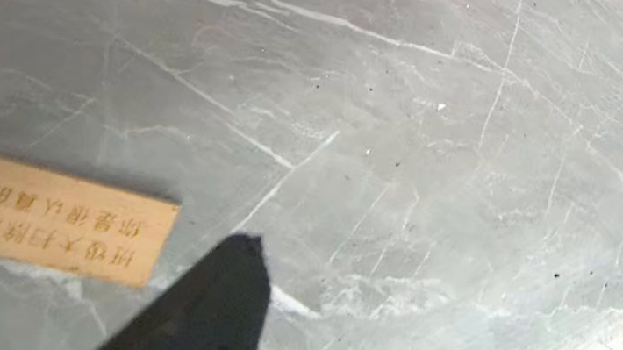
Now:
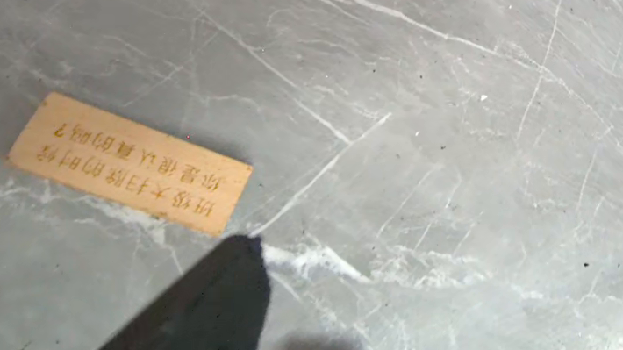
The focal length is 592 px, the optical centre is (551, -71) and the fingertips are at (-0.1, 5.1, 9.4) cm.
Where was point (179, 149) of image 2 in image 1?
[91, 194]
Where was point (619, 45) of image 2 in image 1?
[587, 39]
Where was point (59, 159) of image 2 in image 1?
out of view
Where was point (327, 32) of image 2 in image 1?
[263, 47]
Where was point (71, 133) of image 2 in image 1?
out of view
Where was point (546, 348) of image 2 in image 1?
out of view
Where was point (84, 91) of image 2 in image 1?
out of view
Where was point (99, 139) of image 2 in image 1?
out of view
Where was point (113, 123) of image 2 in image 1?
[11, 171]
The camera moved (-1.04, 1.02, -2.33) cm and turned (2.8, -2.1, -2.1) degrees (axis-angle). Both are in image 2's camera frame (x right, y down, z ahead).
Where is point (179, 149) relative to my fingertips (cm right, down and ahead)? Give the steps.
In image 1: (91, 194)
Lens distortion: small
Corrected for the turn = (91, 194) rotated by (-2.8, 2.1, 2.1) degrees = (105, 205)
Disparity in x = 105 − 179 = -74 px
Pixels from centre = 105 − 551 = -446 px
Depth = (focal length × move right − pixels from centre × move ahead) / disparity = (592 × (-1.04) − (-446) × (-2.33)) / (-74) = (-615.68 − 1039.18) / (-74) = -1654.86 / (-74) = 22.4 cm
Right of the camera ≈ -14.0 cm
Down from the camera ≈ 7.8 cm
From the fingertips = (right, down, depth) − fingertips = (-14.0, 7.8, 22.4) − (-0.1, 5.1, 9.4) = (-13.9, 2.7, 13.0) cm
Between the fingers? no
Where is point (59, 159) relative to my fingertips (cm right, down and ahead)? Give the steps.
In image 1: out of view, so can't triangulate
Depth by eye ≈ 21.0 cm
Right of the camera ≈ -17.5 cm
Down from the camera ≈ 7.7 cm
From the fingertips = (right, down, depth) − fingertips = (-17.5, 7.7, 21.0) − (-0.1, 5.1, 9.4) = (-17.4, 2.6, 11.6) cm
Between the fingers? no
